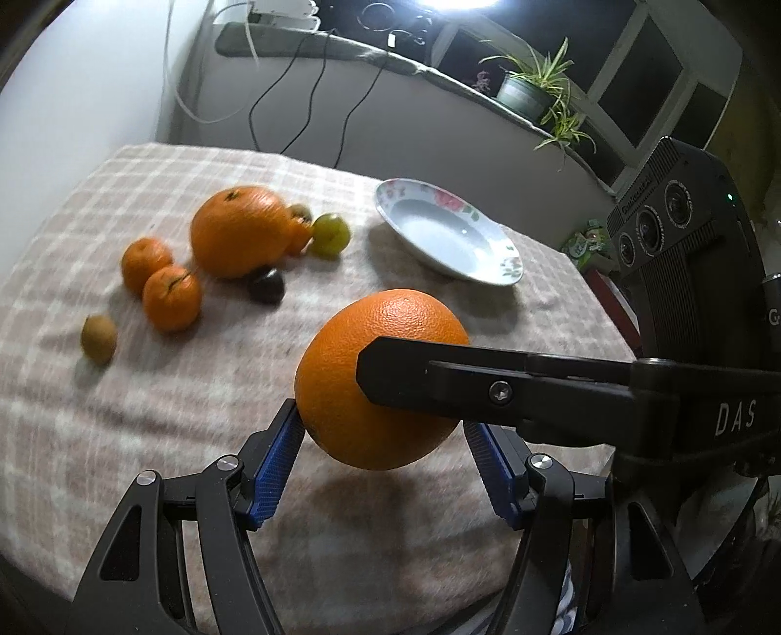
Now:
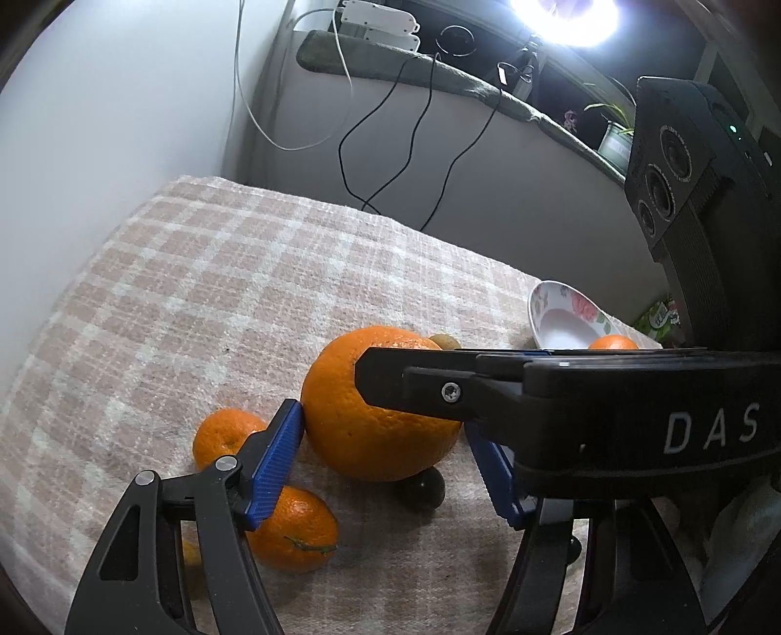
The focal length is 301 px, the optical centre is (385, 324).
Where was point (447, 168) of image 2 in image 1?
[343, 122]
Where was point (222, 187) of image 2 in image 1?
[156, 147]
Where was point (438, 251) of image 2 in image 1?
[315, 171]
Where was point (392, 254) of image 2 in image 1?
[274, 173]
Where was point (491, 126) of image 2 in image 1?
[379, 82]
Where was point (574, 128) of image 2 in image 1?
[488, 85]
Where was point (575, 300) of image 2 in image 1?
[438, 195]
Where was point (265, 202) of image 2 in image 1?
[185, 153]
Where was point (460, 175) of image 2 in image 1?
[356, 126]
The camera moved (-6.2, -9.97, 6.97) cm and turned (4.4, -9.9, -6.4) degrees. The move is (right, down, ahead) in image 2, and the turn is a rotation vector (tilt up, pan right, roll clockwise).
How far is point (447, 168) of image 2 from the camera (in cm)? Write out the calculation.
Same point in image 1: (343, 122)
Lens distortion: too large to triangulate
Depth ≈ 49.2 cm
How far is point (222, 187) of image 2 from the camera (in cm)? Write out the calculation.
Same point in image 1: (156, 147)
Lens distortion: too large to triangulate
Depth ≈ 25.1 cm
